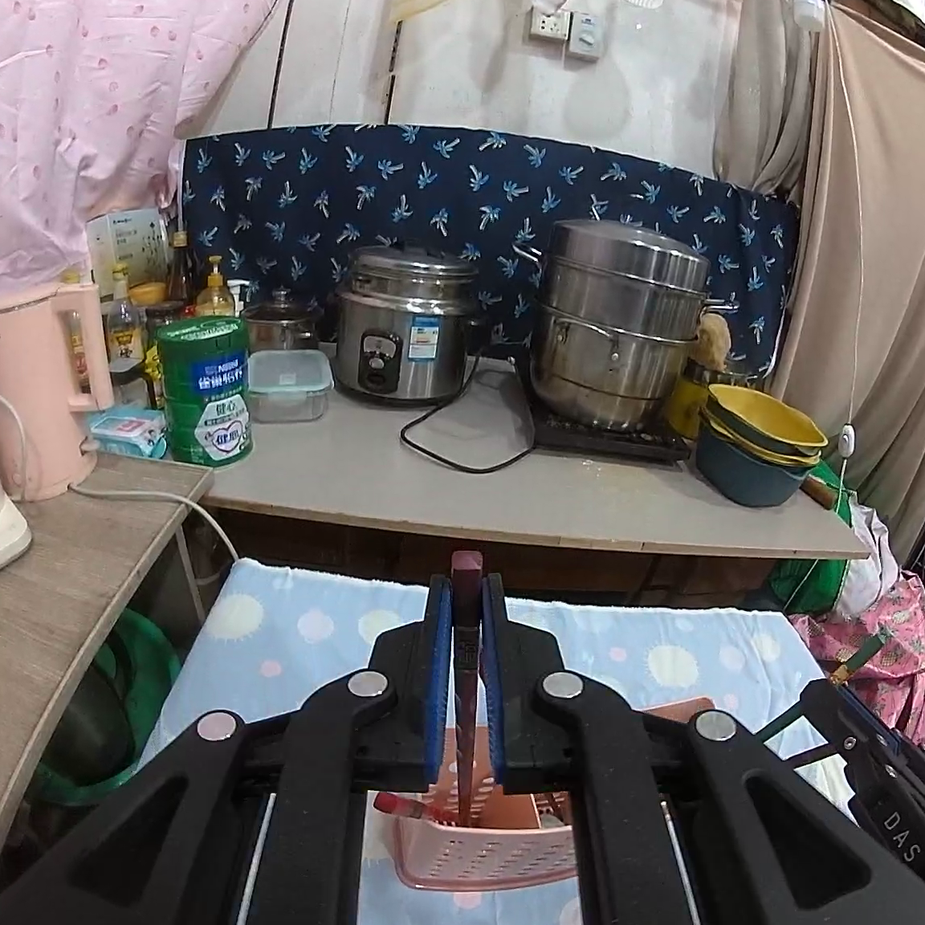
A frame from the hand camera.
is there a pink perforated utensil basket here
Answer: yes
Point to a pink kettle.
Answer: (51, 389)
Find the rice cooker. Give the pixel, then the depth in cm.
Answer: (405, 336), 78.7cm
